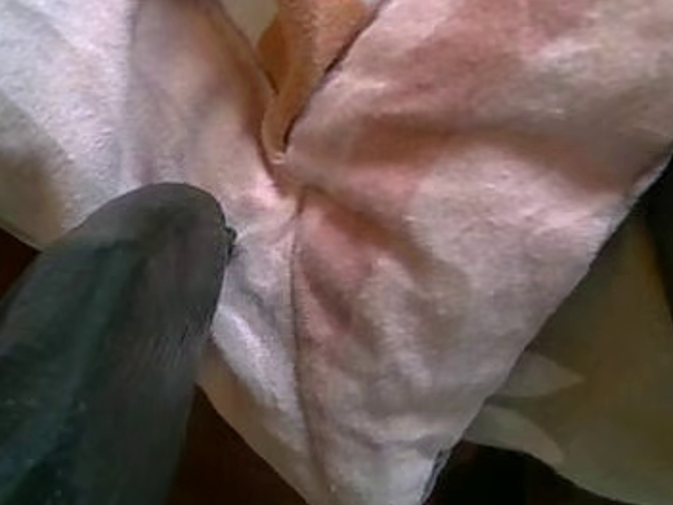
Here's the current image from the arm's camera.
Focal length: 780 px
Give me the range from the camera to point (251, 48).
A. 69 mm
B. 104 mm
B
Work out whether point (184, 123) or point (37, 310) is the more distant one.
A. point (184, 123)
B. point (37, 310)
A
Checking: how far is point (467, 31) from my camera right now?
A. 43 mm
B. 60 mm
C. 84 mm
C
